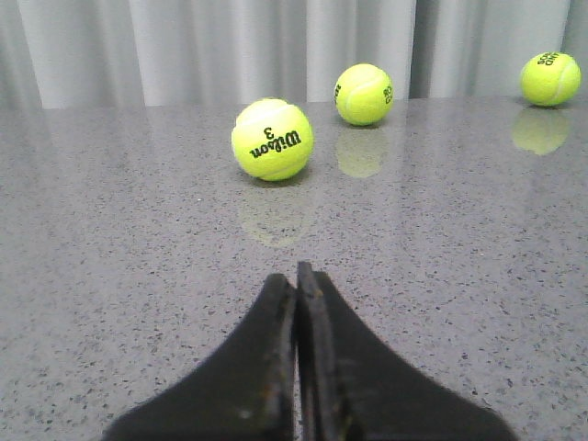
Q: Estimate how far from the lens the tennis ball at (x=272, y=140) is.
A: Approx. 35 cm.
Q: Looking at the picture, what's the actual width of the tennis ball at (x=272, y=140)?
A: Approx. 6 cm.
